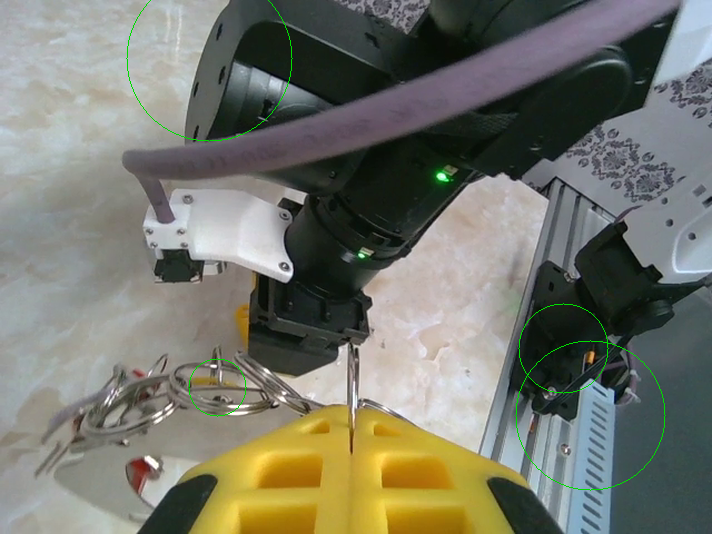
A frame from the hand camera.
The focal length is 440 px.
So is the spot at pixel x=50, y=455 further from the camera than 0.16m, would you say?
yes
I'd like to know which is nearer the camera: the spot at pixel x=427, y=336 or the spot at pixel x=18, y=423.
the spot at pixel x=18, y=423
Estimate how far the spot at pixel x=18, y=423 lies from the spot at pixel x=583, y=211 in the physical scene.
0.710m
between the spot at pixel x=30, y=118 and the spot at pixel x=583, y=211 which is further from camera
the spot at pixel x=583, y=211
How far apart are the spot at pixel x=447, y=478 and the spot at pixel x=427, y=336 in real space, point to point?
0.352m
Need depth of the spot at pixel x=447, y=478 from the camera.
0.067m
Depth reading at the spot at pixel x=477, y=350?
0.425m
